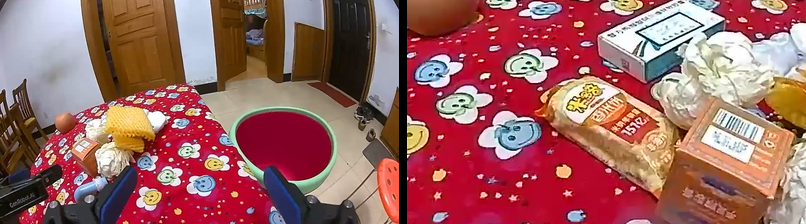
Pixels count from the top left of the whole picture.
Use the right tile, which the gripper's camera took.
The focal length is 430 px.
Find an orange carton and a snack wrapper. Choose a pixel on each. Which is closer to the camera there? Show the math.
Orange carton: at (729, 179), depth ≈ 16.8 cm
Snack wrapper: at (614, 130), depth ≈ 23.4 cm
Compare the depths: 16.8 < 23.4
Answer: orange carton
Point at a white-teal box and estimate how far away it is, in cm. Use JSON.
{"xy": [659, 35], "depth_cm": 30.5}
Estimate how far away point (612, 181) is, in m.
0.233
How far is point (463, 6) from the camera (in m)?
0.343
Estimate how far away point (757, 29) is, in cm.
36.0
